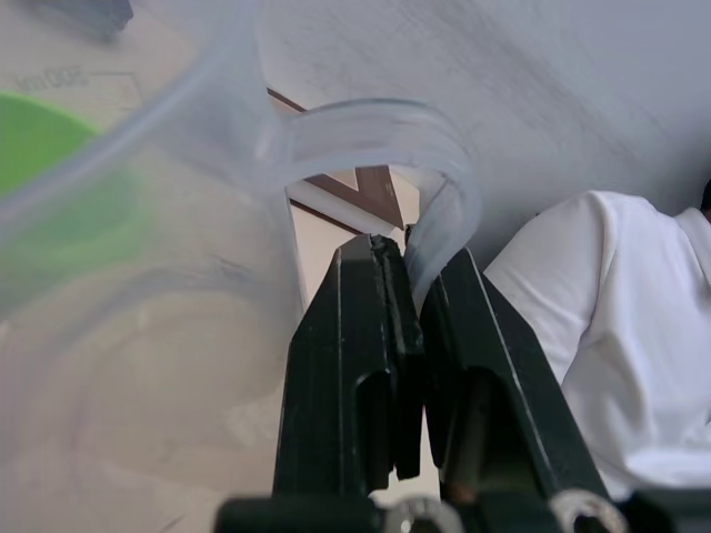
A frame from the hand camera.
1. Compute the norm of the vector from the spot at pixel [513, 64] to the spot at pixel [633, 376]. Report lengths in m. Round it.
0.44 m
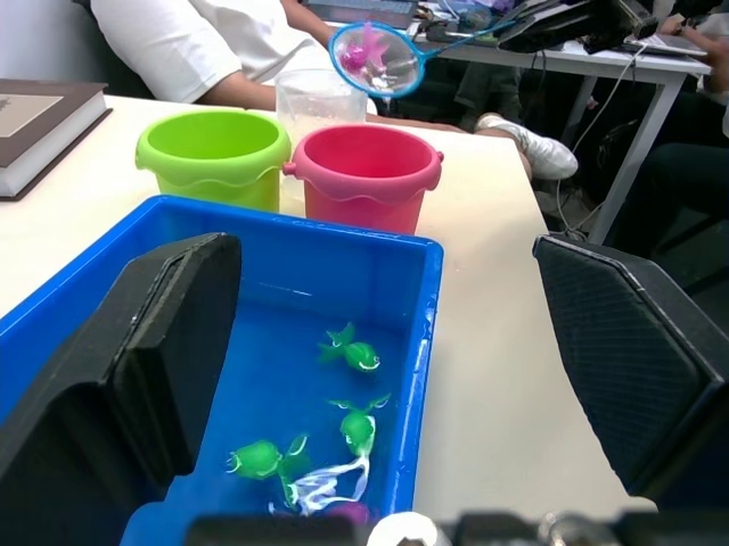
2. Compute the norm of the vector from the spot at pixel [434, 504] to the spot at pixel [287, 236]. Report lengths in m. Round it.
0.18 m
